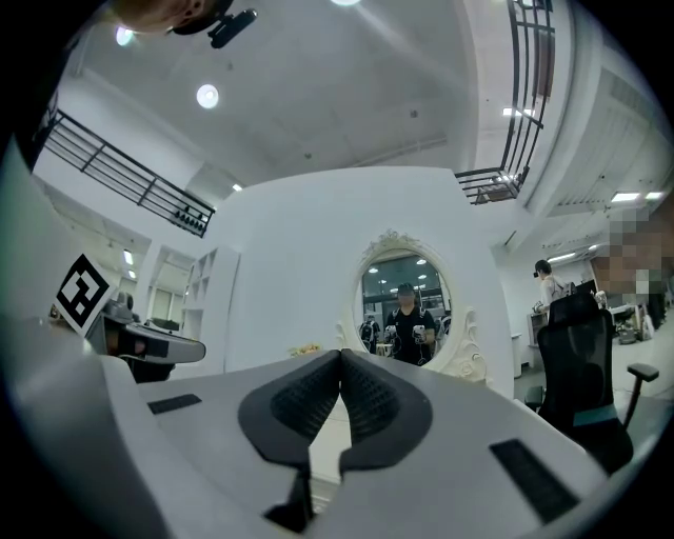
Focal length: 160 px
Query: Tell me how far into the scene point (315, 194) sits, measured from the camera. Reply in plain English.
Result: Roughly 4.3 ft.
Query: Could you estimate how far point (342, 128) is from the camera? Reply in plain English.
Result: Around 11.5 ft.
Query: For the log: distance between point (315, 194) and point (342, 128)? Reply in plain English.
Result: I get 12.8 ft.
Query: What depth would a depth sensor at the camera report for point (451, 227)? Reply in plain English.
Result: Its depth is about 2.3 ft.
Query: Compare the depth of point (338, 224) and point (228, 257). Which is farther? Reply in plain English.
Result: Looks like point (228, 257).
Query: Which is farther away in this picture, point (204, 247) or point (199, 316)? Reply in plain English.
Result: Point (204, 247) lies farther out.
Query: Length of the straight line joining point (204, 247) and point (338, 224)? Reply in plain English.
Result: Approximately 9.7 ft.
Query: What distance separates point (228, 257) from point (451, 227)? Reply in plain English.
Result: approx 6.4 ft
